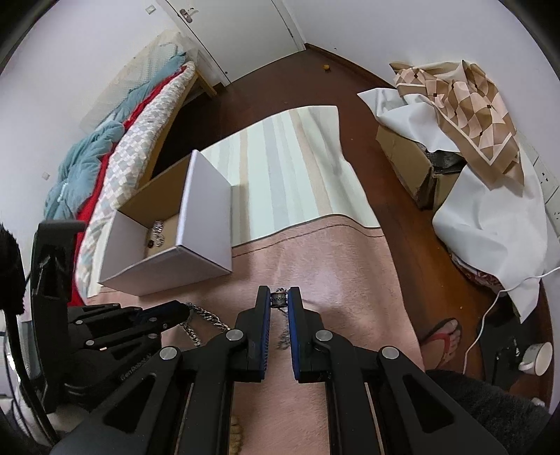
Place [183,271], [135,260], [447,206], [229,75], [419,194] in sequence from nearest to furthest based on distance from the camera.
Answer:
[183,271], [135,260], [447,206], [419,194], [229,75]

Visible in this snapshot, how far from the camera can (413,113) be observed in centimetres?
44.1

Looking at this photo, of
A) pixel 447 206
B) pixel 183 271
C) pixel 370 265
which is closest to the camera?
pixel 370 265

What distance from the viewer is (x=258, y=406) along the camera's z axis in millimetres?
142

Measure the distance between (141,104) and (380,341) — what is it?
1.552 metres

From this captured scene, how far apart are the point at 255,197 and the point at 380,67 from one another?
109.9 cm

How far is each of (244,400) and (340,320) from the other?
11.2 cm

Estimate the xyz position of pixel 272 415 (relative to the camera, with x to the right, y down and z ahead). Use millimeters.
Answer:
(-5, 147, 134)

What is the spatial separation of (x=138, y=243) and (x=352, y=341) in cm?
32.4

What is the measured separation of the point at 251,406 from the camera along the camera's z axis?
14.4 centimetres

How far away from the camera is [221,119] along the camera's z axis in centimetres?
139.4

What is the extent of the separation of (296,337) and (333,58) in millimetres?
1879

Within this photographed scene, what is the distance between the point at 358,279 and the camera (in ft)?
0.528

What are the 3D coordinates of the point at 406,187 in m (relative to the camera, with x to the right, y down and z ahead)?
(0.381, -0.151, 0.549)

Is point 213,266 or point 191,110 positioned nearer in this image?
point 213,266

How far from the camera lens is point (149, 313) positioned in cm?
15.9

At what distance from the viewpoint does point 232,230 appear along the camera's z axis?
235mm

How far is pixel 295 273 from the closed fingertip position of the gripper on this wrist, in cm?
5.7

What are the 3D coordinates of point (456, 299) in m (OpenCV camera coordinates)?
(0.491, 0.168, 0.427)

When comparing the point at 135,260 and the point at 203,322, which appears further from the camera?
the point at 135,260

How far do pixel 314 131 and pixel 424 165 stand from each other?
0.358 meters

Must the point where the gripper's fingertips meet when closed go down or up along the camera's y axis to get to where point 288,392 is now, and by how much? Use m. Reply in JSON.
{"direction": "down", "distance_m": 0.087}

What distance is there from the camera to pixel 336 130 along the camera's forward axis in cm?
30.4

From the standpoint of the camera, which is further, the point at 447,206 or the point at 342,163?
the point at 447,206

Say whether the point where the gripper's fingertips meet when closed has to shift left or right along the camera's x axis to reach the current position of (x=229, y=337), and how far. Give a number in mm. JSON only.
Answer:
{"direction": "left", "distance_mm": 20}

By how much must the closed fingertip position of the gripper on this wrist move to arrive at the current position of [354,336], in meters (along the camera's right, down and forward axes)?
(0.055, 0.036, 0.013)

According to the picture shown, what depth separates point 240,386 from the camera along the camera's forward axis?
15.6cm
